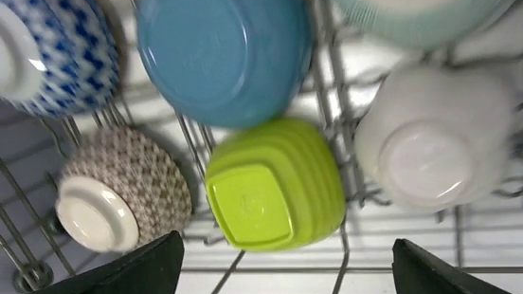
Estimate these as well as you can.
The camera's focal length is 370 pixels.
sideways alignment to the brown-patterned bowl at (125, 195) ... 131 millimetres left.
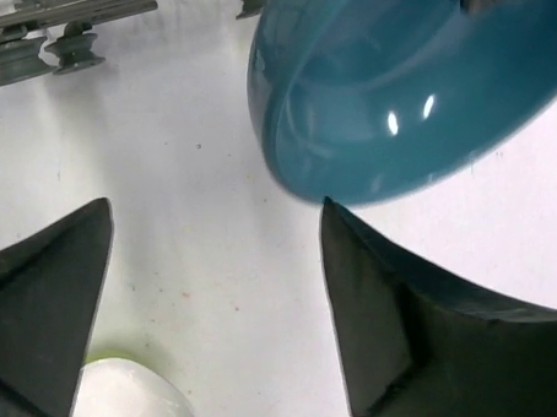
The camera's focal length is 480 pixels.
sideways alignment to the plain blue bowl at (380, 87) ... 60 millimetres right.
